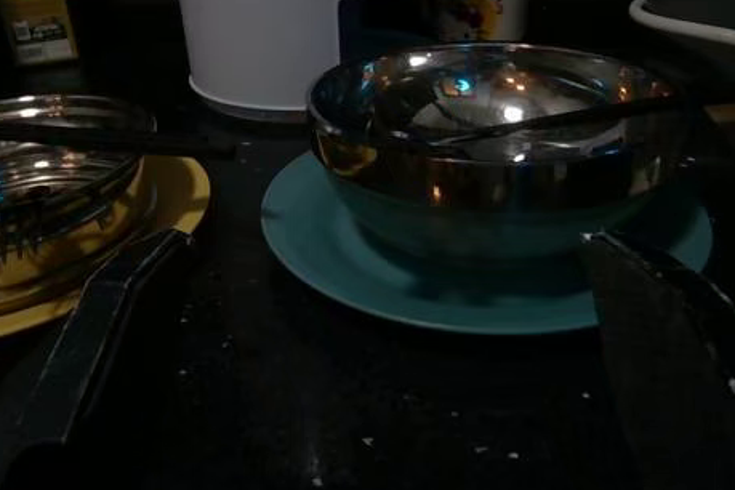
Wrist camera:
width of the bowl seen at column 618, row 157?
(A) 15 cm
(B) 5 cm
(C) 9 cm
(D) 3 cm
A
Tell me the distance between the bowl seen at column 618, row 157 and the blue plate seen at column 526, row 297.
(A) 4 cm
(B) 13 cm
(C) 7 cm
C
